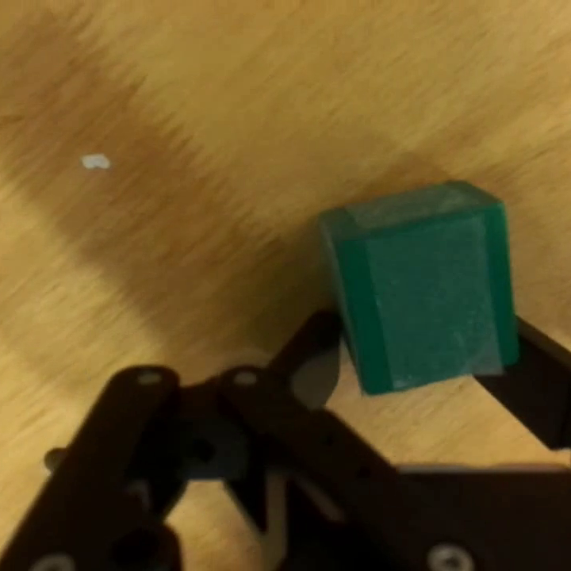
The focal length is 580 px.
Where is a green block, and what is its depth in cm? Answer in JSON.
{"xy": [414, 243], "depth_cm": 12.0}
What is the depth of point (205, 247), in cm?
14.8
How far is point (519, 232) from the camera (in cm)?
15.5
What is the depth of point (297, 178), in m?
0.14
